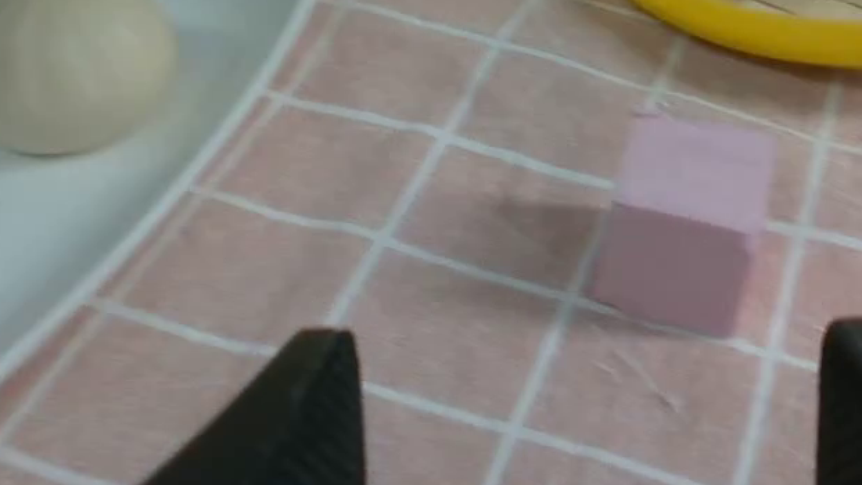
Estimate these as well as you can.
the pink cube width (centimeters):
3
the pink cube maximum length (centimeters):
5
